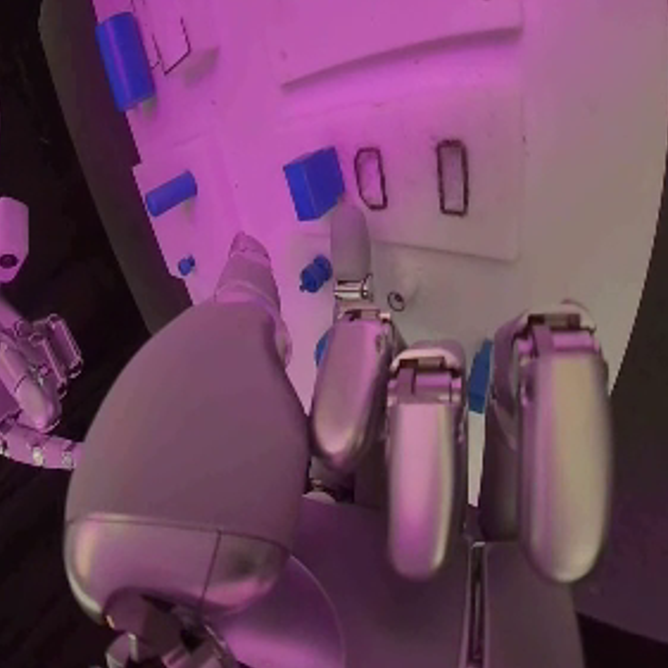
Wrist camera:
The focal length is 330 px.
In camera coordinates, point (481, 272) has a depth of 13.8 cm.
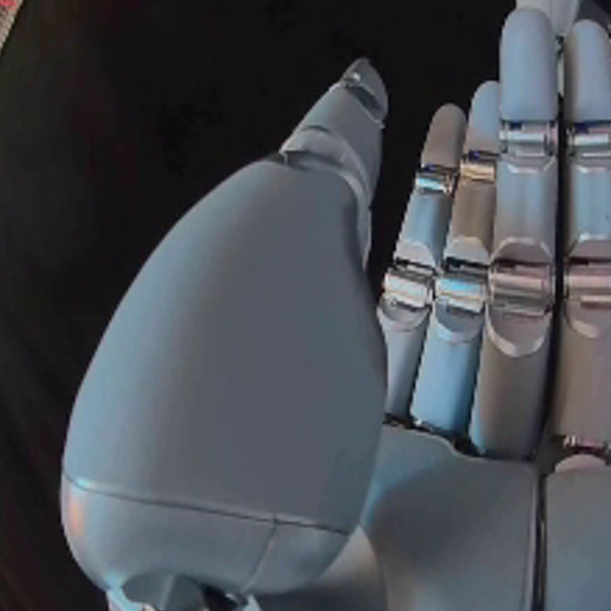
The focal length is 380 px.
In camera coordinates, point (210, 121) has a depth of 64.6 cm.
